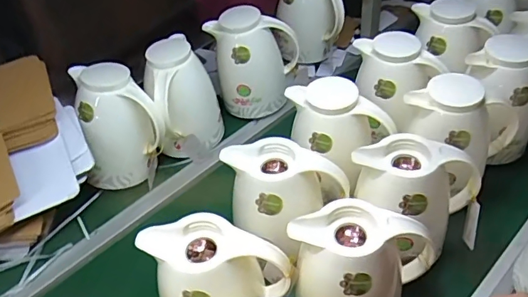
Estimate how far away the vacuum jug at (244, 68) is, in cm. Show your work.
Opposite edges: (248, 4), (248, 118)
Physical span ≈ 25.9 cm
Span in pixels = 118 - 4 = 114 px
Focal length ≈ 470 px
Depth = focal length × physical span / span in pixels = 470 × 25.9 / 114 = 106.8 cm
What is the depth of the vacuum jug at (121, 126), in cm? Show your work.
Opposite edges: (108, 61), (132, 187)
Physical span ≈ 24.5 cm
Span in pixels = √((132 - 108)² + (187 - 61)²) = 128 px
Depth = focal length × physical span / span in pixels = 470 × 24.5 / 128 = 90.0 cm
